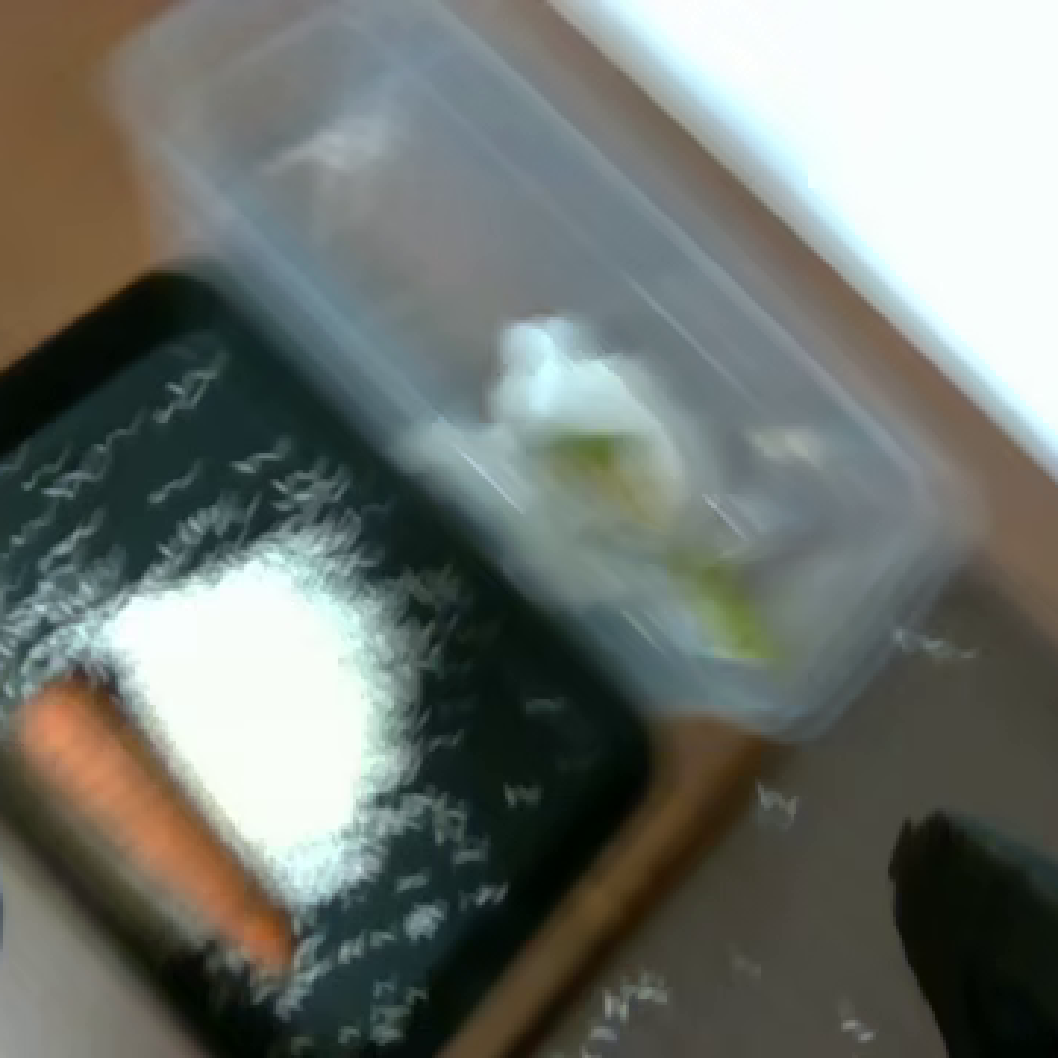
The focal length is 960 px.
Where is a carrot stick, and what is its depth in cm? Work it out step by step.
Pixel: (89, 753)
Edge pixels: (39, 695), (276, 972)
Span in pixels = sqrt((276 - 39)^2 + (972 - 695)^2) = 365 px
Actual span: about 12.6 cm
Distance from the camera = focal length * actual span / span in pixels = 960 * 12.6 / 365 = 33.1 cm
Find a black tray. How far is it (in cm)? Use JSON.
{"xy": [16, 495], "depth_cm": 36.1}
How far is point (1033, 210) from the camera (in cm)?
42.6
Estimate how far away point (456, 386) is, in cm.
42.0
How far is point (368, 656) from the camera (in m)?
0.376
